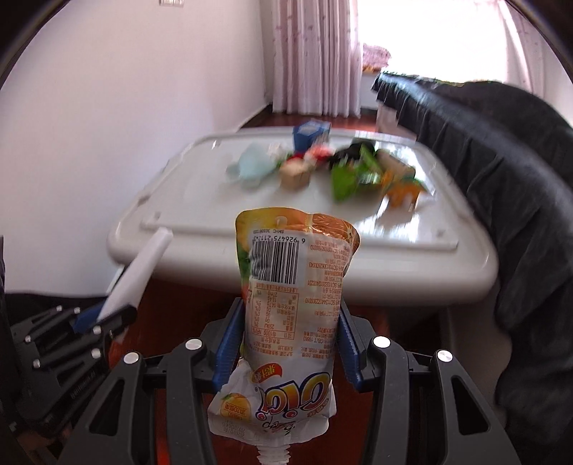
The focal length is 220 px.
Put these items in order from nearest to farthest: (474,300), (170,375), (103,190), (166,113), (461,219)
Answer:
(170,375), (474,300), (461,219), (103,190), (166,113)

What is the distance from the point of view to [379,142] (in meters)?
0.469

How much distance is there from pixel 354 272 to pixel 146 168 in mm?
787

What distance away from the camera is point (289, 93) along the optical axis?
5.342ft

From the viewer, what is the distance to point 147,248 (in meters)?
0.176

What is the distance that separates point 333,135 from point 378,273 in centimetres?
40.6

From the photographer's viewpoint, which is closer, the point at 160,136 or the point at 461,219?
the point at 461,219

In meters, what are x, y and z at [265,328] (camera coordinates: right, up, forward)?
(-0.010, -0.035, 0.091)

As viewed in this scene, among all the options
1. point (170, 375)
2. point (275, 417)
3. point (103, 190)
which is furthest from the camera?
point (103, 190)

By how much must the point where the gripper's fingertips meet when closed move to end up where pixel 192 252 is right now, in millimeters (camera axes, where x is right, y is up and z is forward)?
(-123, 31, 130)

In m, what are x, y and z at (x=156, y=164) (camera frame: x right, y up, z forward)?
(-0.508, 0.323, 0.691)

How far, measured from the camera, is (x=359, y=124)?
5.236ft

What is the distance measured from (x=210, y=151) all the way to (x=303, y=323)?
0.507 metres

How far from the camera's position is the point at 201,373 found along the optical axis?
0.202ft

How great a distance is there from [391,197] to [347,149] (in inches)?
4.74

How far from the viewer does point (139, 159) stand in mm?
599

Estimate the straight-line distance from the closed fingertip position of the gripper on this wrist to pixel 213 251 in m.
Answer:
0.164

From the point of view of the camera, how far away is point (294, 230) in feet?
0.314

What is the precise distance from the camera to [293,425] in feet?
0.302

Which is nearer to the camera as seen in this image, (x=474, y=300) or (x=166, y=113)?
(x=474, y=300)

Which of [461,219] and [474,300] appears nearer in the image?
[474,300]

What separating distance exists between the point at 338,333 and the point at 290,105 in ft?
6.973

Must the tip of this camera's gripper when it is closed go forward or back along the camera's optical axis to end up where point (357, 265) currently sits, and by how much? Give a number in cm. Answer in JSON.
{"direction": "forward", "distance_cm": 10.6}

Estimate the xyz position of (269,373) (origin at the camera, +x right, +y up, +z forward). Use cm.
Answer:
(-0.9, -5.7, 8.8)

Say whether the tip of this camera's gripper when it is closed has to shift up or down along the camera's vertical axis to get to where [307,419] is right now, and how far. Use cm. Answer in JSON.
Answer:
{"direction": "down", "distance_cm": 5.9}

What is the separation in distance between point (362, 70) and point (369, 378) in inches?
87.08

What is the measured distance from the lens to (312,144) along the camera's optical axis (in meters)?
0.390
